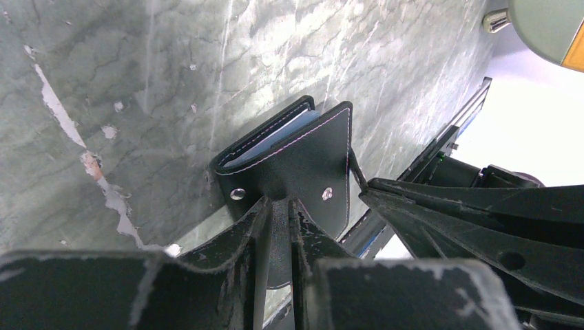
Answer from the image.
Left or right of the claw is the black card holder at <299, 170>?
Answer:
Right
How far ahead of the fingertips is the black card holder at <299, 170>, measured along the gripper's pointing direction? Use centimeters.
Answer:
1.5 cm
